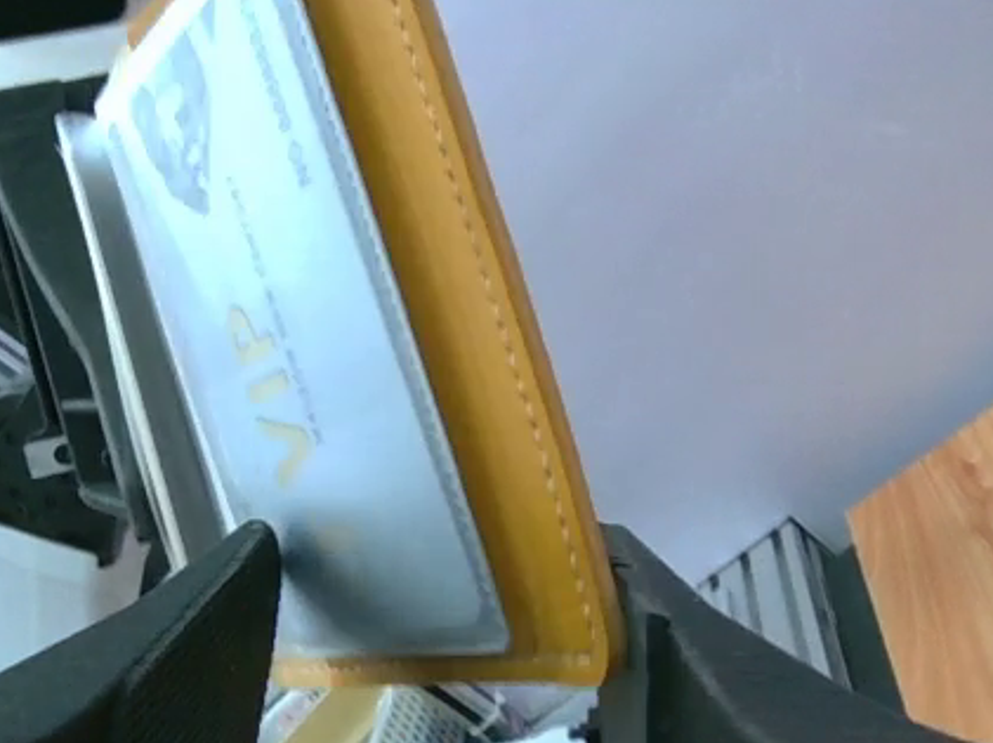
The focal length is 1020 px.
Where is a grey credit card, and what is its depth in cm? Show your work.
Location: (267, 279)
Edge pixels: (164, 12), (375, 653)
Size in the image = √((375 - 164)² + (653 - 12)²) = 675 px
Physical size ≈ 9.7 cm
Depth = focal length × physical size / size in the image = 1020 × 9.7 / 675 = 14.7 cm
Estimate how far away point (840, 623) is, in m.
0.643
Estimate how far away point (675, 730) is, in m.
0.086
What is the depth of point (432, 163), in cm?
11.8
